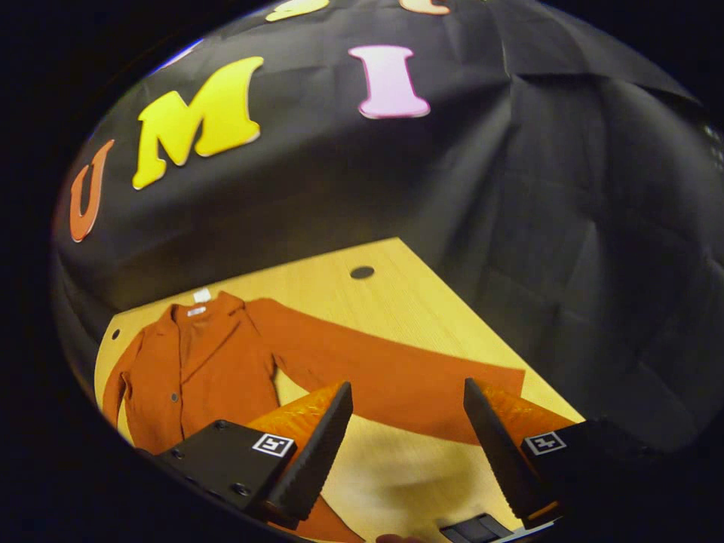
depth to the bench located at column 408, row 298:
43 cm
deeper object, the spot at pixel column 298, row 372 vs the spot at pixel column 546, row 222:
The spot at pixel column 546, row 222
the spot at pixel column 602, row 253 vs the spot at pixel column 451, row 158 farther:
The spot at pixel column 451, row 158
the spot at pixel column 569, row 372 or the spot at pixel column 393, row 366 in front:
The spot at pixel column 393, row 366
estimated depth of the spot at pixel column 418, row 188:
58 cm
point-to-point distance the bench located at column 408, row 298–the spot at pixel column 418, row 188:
34 cm
